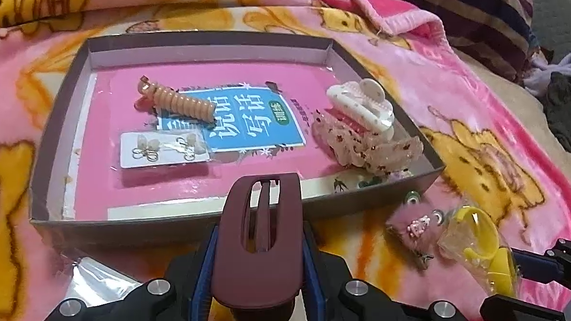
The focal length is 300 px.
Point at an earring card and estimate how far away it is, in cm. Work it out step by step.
Location: (165, 149)
Edge pixels: (119, 151), (207, 147)
Span in the image = sqrt((207 - 119)^2 + (151 - 147)^2) = 88 px
Actual span ≈ 6.6 cm
Distance from the camera = focal length * actual span / span in the image = 300 * 6.6 / 88 = 22.5 cm
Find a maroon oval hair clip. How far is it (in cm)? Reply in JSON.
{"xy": [259, 234], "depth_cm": 11.5}
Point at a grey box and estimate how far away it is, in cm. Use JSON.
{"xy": [179, 225], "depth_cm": 15.1}
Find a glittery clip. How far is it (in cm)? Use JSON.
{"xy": [361, 113], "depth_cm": 26.5}
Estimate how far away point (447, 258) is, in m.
0.199
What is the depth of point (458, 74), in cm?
41.9
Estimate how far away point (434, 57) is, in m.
0.501
